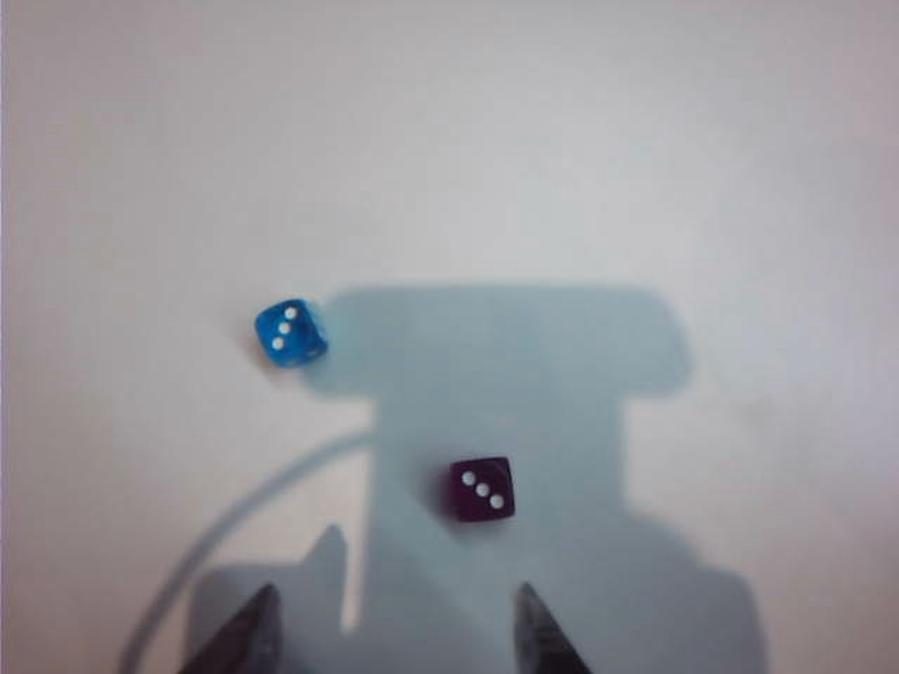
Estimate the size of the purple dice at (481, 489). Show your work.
Physical span ≈ 1.2 cm
Edge pixels: (450, 493), (511, 486)
Span in pixels = √((511 − 450)² + (493 − 486)²) = 61 px
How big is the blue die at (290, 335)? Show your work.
Physical span ≈ 1.4 cm
Edge pixels: (275, 304), (304, 362)
Span in pixels = √((304 − 275)² + (362 − 304)²) = 65 px
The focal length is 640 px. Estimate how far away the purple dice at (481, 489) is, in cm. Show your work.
Depth = focal length × physical span / span in pixels = 640 × 1.2 / 61 = 12.6 cm
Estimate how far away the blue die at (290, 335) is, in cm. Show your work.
Depth = focal length × physical span / span in pixels = 640 × 1.4 / 65 = 13.8 cm
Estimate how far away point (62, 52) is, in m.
0.16
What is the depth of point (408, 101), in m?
0.16
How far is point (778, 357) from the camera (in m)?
0.14
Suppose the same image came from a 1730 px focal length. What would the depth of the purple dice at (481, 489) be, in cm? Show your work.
Depth = focal length × physical span / span in pixels = 1730 × 1.2 / 61 = 34.0 cm
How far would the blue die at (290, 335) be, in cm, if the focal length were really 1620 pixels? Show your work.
Depth = focal length × physical span / span in pixels = 1620 × 1.4 / 65 = 34.9 cm
